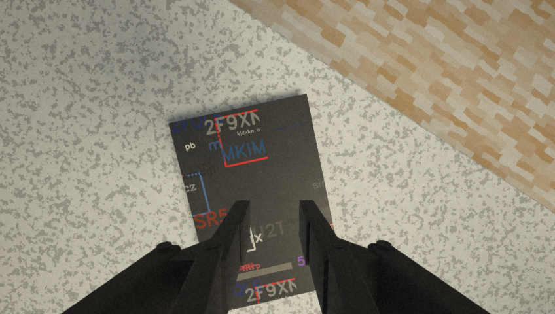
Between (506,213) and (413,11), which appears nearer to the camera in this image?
(506,213)

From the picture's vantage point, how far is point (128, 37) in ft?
0.684

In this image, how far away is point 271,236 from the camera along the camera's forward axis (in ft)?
0.717

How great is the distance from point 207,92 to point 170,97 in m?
0.035

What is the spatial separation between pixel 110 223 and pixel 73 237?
0.039 metres

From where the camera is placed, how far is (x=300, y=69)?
216 millimetres

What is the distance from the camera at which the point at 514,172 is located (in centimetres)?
93.2

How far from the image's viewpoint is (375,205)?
22.9cm

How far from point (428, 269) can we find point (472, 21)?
108.6cm

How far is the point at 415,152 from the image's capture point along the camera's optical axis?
226mm

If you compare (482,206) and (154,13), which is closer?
(154,13)

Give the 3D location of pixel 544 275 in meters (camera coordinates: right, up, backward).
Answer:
(0.285, -0.127, -0.242)

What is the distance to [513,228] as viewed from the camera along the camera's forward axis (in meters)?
0.236

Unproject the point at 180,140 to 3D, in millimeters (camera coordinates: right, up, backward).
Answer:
(-89, 15, -208)

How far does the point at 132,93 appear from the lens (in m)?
0.212

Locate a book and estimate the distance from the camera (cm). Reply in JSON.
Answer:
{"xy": [263, 174], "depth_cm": 21.4}

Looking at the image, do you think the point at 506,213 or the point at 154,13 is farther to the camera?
the point at 506,213

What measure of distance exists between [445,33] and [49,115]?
3.854ft
